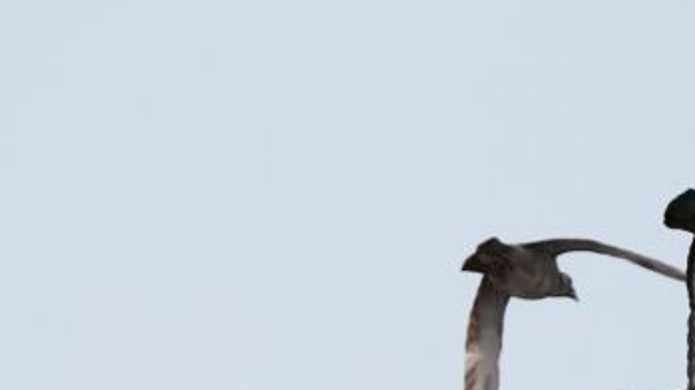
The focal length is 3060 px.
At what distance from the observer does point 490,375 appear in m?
28.9

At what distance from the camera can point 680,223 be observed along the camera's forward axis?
26.0 m

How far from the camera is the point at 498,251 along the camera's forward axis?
27372mm

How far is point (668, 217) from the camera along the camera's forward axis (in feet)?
85.0

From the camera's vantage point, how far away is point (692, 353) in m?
27.3

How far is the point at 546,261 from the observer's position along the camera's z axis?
90.7ft

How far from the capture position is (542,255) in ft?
90.3
